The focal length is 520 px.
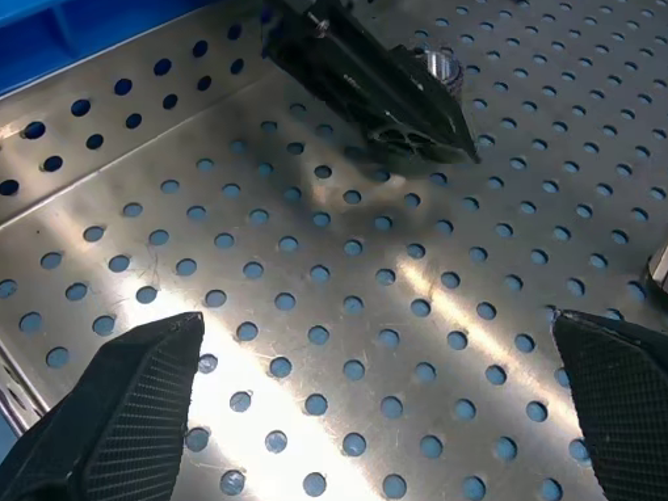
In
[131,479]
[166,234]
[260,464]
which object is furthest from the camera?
[166,234]

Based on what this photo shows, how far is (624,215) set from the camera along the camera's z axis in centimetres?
21.4

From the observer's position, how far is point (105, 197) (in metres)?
0.189

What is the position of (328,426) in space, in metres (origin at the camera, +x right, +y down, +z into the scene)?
(-0.002, 0.053, 0.154)

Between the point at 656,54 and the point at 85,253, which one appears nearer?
the point at 85,253

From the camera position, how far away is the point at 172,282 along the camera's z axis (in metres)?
0.174

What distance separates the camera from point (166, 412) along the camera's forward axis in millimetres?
80

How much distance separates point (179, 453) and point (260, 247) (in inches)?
4.12

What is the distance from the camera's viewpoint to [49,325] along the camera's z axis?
16.1 cm

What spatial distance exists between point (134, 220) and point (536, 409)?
15.1 centimetres

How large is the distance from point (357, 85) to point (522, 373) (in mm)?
109

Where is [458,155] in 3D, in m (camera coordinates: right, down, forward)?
(0.051, -0.038, 0.213)

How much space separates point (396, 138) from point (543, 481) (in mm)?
129

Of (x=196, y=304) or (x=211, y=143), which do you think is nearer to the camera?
(x=196, y=304)

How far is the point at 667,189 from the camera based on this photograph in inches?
8.90

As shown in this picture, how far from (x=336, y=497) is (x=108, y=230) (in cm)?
11.8

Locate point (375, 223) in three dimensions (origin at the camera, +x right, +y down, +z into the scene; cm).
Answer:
(1.6, -1.0, 19.7)

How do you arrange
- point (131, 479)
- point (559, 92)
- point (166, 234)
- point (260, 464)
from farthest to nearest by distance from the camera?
point (559, 92) > point (166, 234) > point (260, 464) > point (131, 479)

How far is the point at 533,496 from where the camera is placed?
150 millimetres

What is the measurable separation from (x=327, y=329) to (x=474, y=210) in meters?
0.079

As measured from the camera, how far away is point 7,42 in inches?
5.91

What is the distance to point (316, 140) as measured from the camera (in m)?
0.214

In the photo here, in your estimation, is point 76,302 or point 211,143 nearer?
point 76,302
